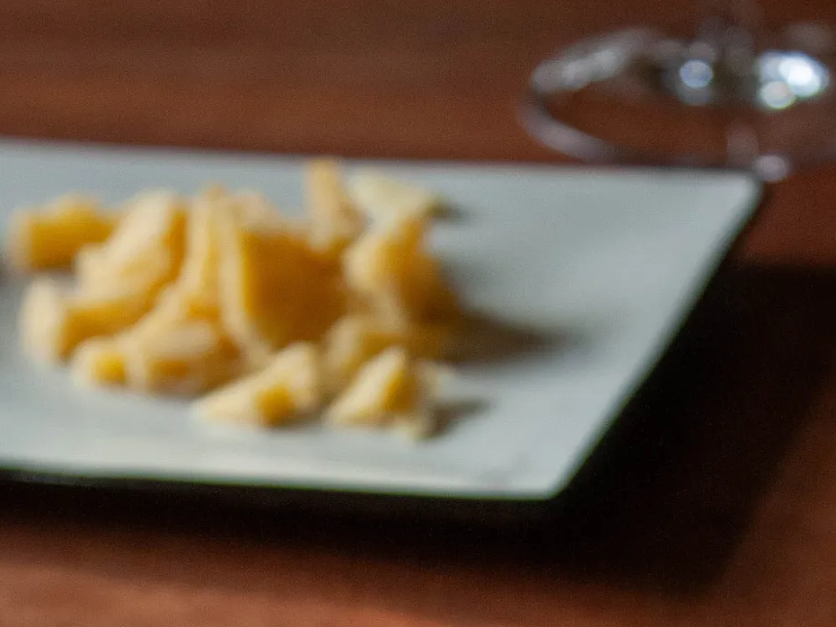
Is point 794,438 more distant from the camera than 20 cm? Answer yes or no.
yes
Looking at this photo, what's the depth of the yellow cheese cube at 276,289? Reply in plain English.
The distance between the lens and the yellow cheese cube at 276,289 is 37.2 cm.
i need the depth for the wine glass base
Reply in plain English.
From the viewpoint of this photo, the wine glass base is 47.2 cm away.
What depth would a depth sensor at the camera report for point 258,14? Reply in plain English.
In this image, the depth of point 258,14 is roughly 54.2 cm.
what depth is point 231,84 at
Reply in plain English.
The distance from the camera to point 231,84 is 50.2 cm.
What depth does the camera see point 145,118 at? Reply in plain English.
Point 145,118 has a depth from the camera of 48.8 cm.
